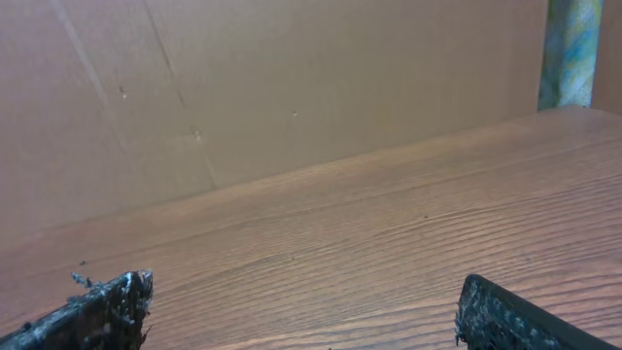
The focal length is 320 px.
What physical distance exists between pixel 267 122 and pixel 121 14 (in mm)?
298

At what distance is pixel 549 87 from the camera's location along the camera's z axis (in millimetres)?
610

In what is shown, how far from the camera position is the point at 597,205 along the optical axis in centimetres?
35.4

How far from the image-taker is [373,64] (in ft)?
1.88

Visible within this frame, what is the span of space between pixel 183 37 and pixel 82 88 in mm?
211

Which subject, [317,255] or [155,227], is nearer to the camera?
[317,255]

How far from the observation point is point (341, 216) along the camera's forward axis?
458 mm

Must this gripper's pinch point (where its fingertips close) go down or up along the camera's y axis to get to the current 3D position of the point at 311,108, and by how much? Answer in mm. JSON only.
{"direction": "up", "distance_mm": 158}

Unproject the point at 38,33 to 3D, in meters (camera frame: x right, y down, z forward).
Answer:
(-0.453, -0.234, 0.524)

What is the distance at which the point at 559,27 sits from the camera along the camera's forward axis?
22.28 inches

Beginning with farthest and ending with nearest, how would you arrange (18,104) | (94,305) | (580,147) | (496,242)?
(18,104) → (580,147) → (496,242) → (94,305)

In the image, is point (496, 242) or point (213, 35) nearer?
point (496, 242)

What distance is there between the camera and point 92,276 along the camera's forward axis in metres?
0.47

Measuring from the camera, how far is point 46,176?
62.5cm

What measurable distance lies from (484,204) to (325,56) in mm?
355

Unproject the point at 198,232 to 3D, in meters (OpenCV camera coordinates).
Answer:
(-0.180, 0.098, 0.516)

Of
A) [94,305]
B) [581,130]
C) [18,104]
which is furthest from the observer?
[18,104]

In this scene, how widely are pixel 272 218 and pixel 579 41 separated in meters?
0.64

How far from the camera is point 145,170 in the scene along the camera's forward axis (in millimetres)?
632

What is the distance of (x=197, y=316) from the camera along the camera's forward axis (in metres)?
0.35

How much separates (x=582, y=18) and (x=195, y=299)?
0.77 m

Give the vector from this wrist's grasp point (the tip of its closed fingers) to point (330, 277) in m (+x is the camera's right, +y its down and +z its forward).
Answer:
(0.026, 0.083, 0.261)

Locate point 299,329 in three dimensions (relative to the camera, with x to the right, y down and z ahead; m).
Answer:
(-0.008, 0.151, 0.304)

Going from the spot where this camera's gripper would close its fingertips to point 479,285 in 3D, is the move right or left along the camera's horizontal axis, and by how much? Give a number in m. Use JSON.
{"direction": "right", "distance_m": 0.048}

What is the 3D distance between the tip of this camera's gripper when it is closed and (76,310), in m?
0.06

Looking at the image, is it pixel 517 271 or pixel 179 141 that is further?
pixel 179 141

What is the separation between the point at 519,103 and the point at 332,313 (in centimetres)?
57.0
